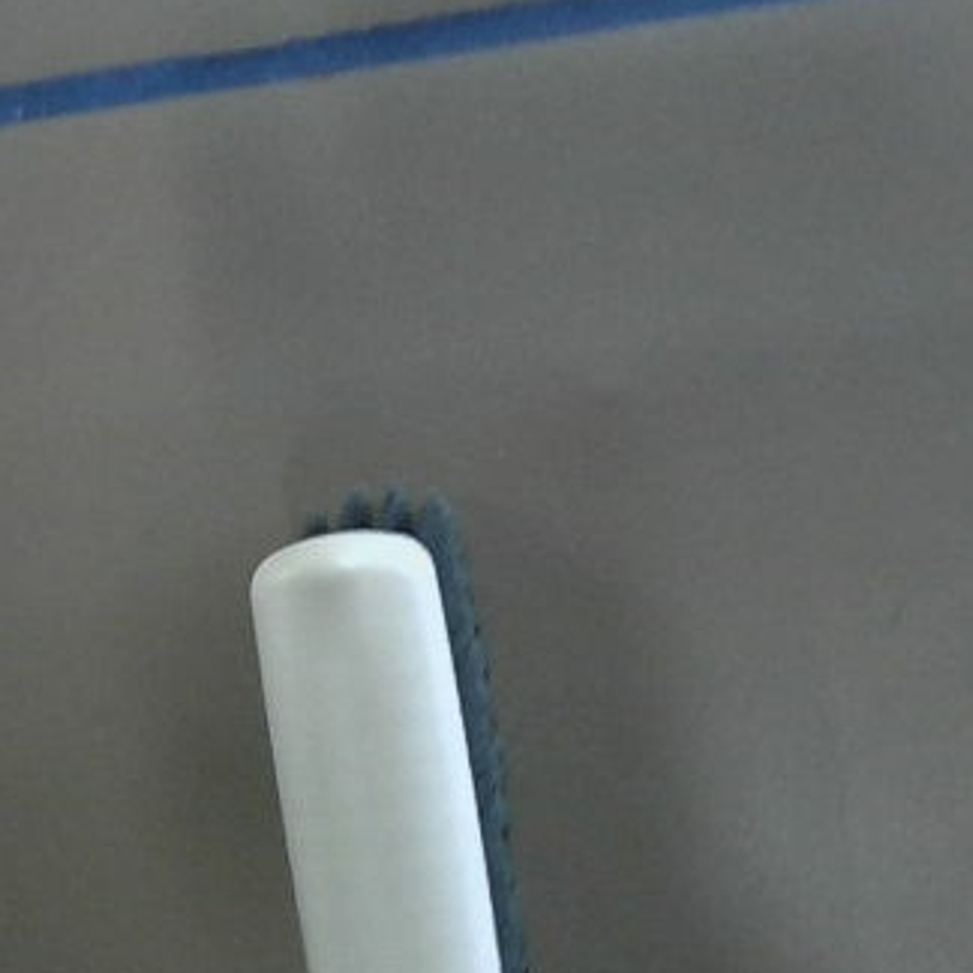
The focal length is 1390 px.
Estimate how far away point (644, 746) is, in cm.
33.5
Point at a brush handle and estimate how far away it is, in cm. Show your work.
Position in the image: (352, 641)
Opposite edges: (295, 877), (482, 848)
Apparent size = √((482 - 295)² + (877 - 848)²) = 189 px
Real size ≈ 3.9 cm
Depth = focal length × real size / apparent size = 1390 × 3.9 / 189 = 28.7 cm
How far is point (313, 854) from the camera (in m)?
0.287
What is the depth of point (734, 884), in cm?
33.4
